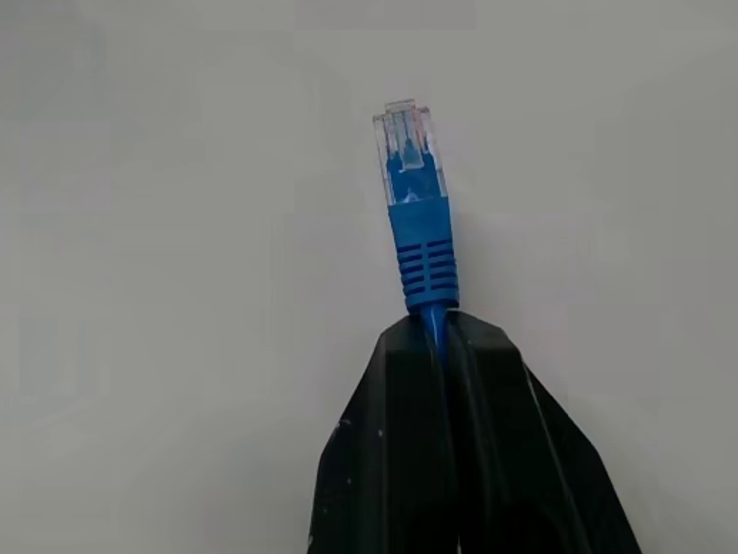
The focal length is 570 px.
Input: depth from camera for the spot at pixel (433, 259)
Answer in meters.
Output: 0.097
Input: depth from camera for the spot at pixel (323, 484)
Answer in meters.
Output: 0.064
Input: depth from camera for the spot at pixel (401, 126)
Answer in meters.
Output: 0.108
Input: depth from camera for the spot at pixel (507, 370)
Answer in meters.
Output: 0.072
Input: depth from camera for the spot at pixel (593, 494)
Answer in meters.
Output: 0.060
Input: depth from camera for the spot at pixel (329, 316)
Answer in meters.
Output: 0.116
